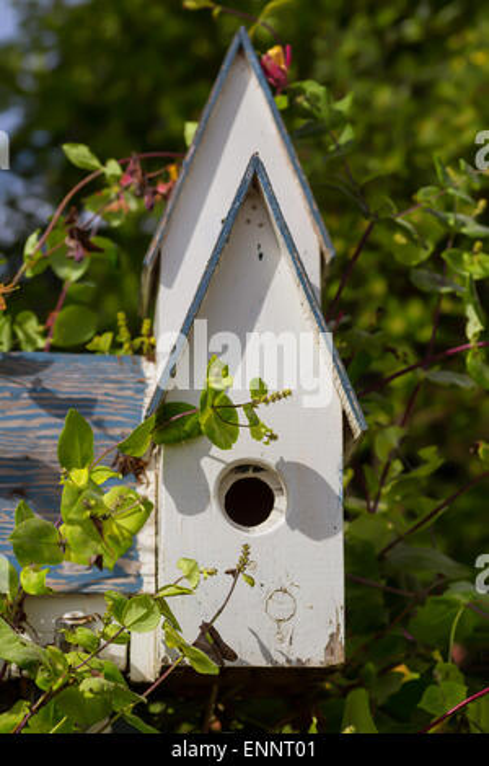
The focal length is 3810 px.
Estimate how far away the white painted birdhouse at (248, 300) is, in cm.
236.4
